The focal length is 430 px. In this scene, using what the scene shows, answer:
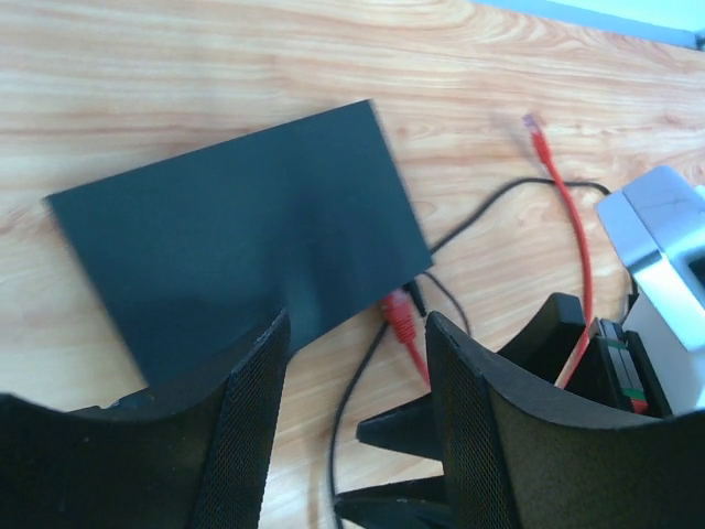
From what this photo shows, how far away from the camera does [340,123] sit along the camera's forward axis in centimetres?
22.0

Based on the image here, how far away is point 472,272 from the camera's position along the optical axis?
29.9 cm

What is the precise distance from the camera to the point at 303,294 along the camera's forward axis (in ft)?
0.663

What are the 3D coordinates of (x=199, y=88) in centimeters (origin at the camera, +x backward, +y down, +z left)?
(-20.8, -8.7, 7.8)

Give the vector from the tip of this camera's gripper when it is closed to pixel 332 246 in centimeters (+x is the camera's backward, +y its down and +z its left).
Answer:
(-6.3, -3.1, 1.3)

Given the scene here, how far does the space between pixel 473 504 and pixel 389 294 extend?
0.154 meters

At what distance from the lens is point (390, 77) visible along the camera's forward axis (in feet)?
0.893

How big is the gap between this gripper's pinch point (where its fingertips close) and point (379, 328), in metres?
0.107

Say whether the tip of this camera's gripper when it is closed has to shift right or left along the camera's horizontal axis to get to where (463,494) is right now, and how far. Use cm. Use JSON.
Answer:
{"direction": "right", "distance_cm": 2.5}

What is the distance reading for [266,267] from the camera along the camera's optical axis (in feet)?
0.634

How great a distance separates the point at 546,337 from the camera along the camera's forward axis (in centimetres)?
16.3

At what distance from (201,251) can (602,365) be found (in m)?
0.157

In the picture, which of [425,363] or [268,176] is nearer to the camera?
[268,176]

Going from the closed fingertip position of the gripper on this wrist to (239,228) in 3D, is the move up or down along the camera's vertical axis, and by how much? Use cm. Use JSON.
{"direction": "up", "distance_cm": 3.7}

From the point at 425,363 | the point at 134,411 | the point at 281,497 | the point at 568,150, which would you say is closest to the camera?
the point at 134,411

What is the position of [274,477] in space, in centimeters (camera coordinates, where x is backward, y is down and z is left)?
(-21.5, 10.6, 4.3)

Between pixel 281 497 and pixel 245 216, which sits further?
pixel 281 497

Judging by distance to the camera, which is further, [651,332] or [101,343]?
[101,343]

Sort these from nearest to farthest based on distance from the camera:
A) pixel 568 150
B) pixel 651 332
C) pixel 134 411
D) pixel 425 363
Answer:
pixel 134 411
pixel 651 332
pixel 425 363
pixel 568 150

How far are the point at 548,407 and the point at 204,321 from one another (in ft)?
0.465

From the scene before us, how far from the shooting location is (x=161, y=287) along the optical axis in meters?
0.170

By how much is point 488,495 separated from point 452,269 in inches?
8.51

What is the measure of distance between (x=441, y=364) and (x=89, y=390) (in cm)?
14.7

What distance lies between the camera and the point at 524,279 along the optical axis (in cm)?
32.9

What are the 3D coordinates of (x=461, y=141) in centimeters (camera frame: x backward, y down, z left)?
(-30.2, -8.9, -7.1)

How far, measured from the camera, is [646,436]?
41mm

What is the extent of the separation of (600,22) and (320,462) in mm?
479
